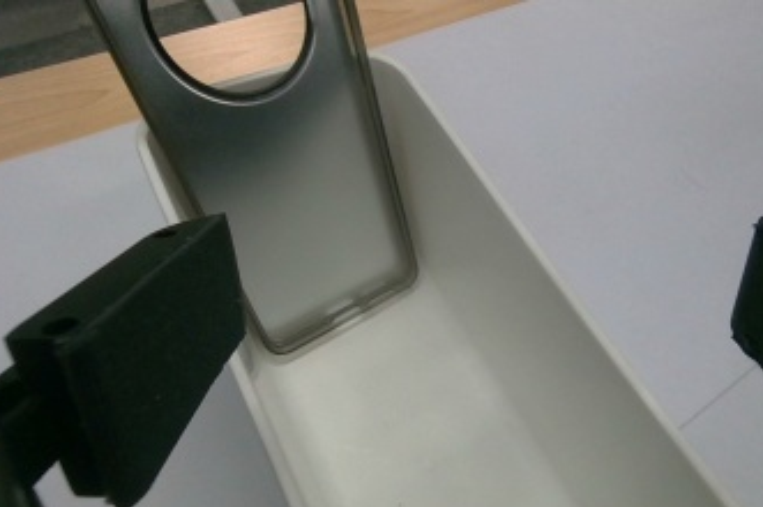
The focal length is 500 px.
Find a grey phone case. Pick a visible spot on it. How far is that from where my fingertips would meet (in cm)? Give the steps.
Where the fingertips would meet: pixel (478, 255), depth ~ 10.8 cm
Grey phone case: pixel (275, 153), depth ~ 18.8 cm
Forward = object depth - fingertip depth = 18.8 - 10.8 = 8.0 cm
Right of the fingertips ~ -7.3 cm
Down from the fingertips ~ -4.2 cm
Total distance = sqrt(forward**2 + right**2 + down**2) = sqrt(8.0**2 + (-7.3)**2 + (-4.2)**2) = 11.6 cm
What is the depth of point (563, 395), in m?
0.177
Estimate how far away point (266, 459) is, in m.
0.205
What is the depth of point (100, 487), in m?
0.060
